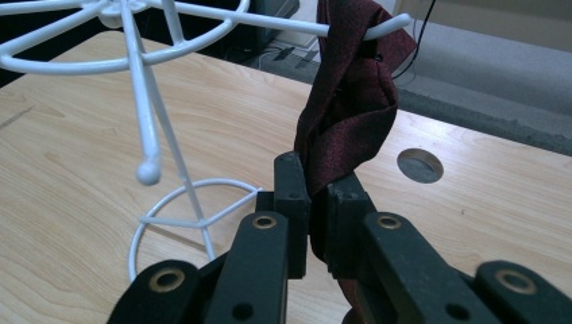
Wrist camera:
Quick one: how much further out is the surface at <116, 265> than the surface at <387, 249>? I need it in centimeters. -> 19 centimetres, approximately.
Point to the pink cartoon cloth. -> The camera can't see the pink cartoon cloth from here.
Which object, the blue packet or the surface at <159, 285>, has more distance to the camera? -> No blue packet in view, so I can't say.
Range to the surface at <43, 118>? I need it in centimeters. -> Approximately 37 centimetres.
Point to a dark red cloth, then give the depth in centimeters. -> <351, 110>, 9 centimetres
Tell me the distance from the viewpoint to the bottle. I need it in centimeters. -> I can't find the bottle in this picture.
